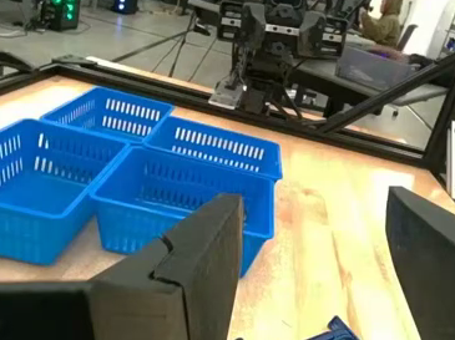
tcp to the blue tray at (4, 206) along the approach axis, how far
Don't use digits.
fifteen centimetres
Given the wrist camera frame, should the end effector be moved up or down to point directly at the blue tray at (4, 206)?
down
Is the blue tray at (4, 206) left or right of the robot hand?
left
